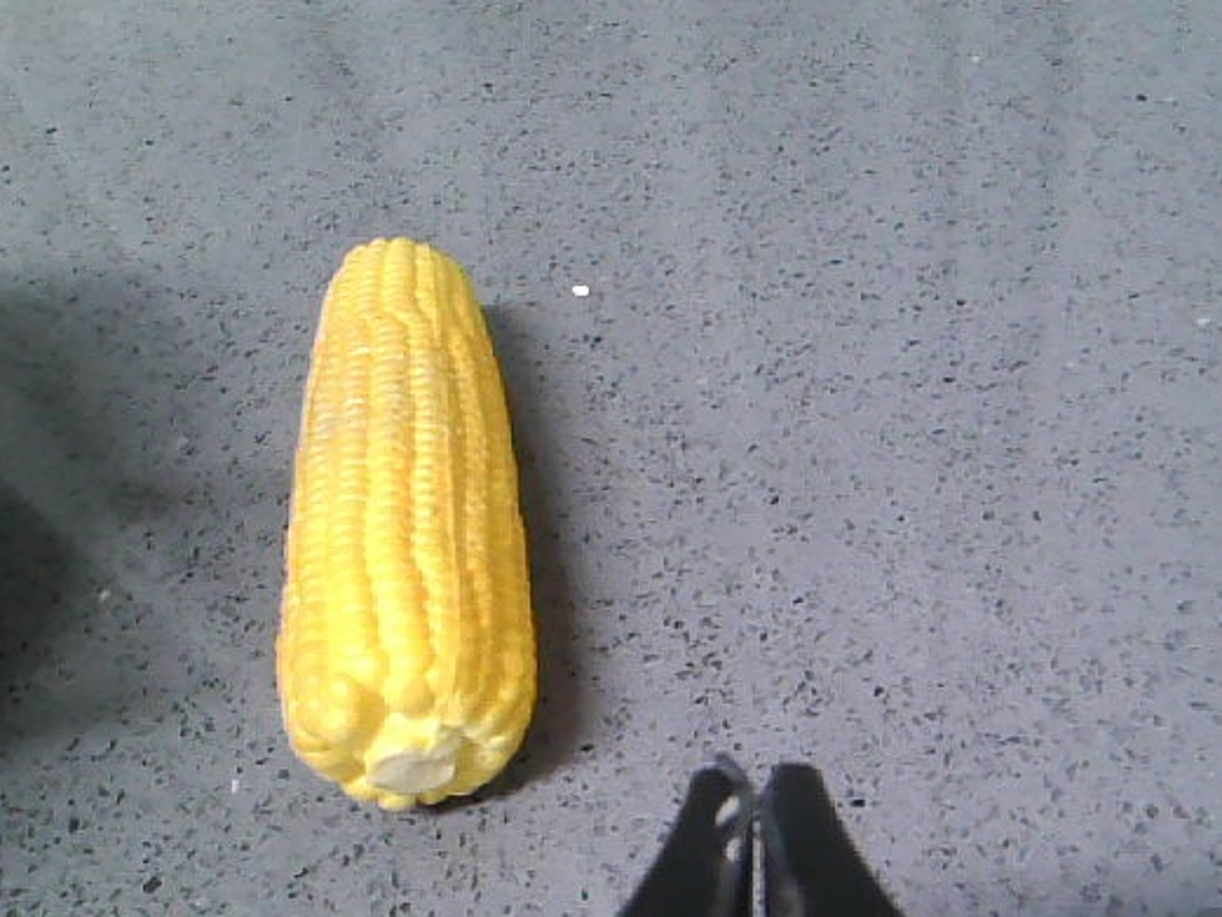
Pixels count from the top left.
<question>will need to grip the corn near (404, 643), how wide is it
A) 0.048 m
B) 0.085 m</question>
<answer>A</answer>
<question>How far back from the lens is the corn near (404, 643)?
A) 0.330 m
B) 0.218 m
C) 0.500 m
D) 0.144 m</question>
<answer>B</answer>
